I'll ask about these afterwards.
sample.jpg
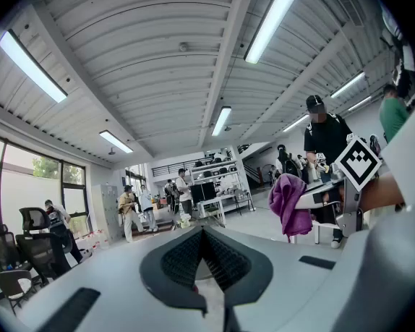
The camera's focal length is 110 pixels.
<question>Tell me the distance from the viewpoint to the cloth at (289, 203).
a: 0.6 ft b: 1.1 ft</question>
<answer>a: 0.6 ft</answer>
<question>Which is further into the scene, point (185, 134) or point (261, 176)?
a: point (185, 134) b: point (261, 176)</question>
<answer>b: point (261, 176)</answer>
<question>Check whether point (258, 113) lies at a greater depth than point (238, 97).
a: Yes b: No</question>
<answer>a: Yes</answer>
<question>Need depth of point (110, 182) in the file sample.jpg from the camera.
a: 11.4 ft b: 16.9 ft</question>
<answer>a: 11.4 ft</answer>
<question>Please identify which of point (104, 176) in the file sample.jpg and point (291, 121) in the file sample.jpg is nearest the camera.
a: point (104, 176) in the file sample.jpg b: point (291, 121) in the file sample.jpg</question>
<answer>a: point (104, 176) in the file sample.jpg</answer>
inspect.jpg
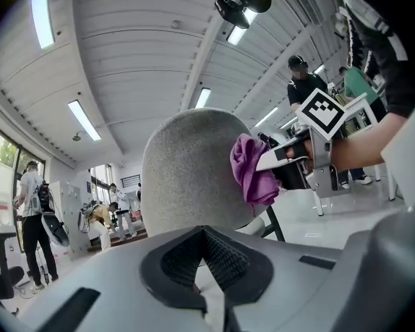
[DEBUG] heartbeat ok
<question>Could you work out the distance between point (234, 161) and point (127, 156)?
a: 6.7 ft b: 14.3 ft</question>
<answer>b: 14.3 ft</answer>
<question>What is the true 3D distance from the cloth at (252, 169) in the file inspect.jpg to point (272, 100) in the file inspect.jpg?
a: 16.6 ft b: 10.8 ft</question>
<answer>a: 16.6 ft</answer>
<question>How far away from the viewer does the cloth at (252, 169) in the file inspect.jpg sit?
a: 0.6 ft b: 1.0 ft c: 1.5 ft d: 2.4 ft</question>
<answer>a: 0.6 ft</answer>
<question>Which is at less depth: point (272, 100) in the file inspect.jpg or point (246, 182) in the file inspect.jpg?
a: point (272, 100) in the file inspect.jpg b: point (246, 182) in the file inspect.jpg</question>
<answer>b: point (246, 182) in the file inspect.jpg</answer>
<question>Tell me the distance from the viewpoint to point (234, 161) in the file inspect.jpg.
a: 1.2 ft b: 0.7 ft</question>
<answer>b: 0.7 ft</answer>
